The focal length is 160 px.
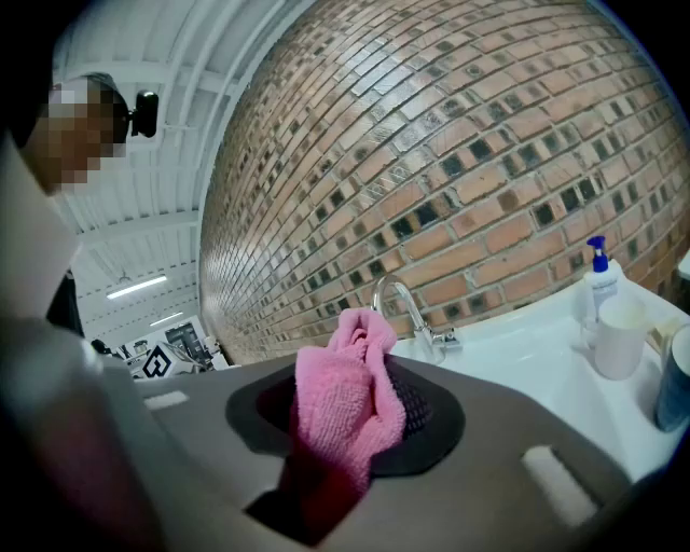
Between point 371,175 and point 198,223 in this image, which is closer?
point 371,175

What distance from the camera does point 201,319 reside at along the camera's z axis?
147.48 inches

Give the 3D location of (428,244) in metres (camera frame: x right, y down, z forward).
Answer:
(0.194, -0.069, 0.362)

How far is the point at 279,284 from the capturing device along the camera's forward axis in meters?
0.77

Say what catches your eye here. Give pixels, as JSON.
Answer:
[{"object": "pink cloth", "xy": [345, 415]}]

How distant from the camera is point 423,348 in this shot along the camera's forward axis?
35.7 centimetres

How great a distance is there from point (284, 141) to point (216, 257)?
146.6cm

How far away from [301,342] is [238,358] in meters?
2.41

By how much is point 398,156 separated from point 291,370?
0.45 m

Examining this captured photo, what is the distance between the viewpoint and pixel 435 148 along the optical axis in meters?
0.29

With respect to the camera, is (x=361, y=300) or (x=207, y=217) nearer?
(x=361, y=300)

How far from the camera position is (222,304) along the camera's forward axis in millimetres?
1768

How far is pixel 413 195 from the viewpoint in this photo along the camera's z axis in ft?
1.14

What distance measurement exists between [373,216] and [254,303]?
1021 millimetres

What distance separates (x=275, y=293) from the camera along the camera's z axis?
0.82 meters

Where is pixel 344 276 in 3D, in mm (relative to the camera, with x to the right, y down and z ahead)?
(-10, 12, 531)

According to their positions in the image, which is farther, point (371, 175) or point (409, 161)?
point (371, 175)

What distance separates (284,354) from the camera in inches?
39.57
